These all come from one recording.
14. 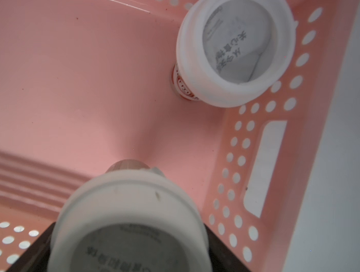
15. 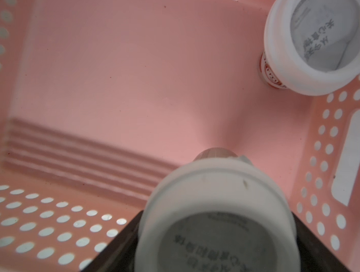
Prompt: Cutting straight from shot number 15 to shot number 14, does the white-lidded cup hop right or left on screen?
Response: left

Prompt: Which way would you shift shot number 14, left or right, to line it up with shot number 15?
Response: right

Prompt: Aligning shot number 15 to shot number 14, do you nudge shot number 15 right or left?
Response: left

